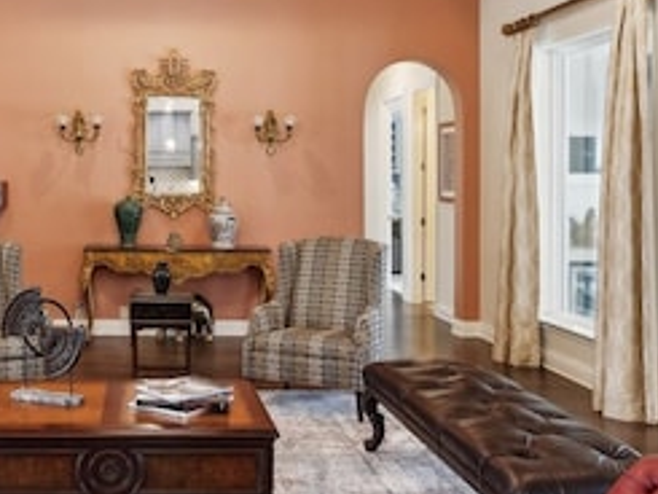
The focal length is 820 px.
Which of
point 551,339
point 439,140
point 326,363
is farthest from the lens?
point 439,140

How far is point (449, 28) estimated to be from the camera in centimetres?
757

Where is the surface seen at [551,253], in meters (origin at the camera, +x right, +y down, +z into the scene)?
(1.64, 0.03, 6.75)

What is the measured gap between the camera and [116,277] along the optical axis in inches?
282

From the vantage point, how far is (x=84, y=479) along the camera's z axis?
299cm

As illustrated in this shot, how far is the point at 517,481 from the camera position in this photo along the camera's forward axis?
279cm

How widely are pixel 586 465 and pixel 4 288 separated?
370 cm

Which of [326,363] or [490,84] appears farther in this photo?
[490,84]

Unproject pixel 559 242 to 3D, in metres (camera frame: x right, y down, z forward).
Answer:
(1.69, -0.06, 6.71)

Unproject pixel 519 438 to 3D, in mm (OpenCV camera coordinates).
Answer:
(638, 668, 3138)

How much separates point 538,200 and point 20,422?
4.54 m

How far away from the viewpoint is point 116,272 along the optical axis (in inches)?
276

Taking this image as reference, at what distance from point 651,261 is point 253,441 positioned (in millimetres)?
3029

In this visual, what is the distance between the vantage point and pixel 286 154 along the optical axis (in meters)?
7.39

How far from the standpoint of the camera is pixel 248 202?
24.1 feet

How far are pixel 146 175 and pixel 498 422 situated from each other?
15.0 ft

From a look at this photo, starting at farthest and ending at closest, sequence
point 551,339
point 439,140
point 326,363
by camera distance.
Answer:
point 439,140, point 551,339, point 326,363

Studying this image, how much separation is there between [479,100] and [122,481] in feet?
18.2

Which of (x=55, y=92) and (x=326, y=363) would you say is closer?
(x=326, y=363)

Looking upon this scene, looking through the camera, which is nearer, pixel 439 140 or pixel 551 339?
pixel 551 339

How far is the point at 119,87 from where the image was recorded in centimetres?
699

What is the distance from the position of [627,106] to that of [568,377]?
83.1 inches

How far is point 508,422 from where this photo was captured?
3.35m
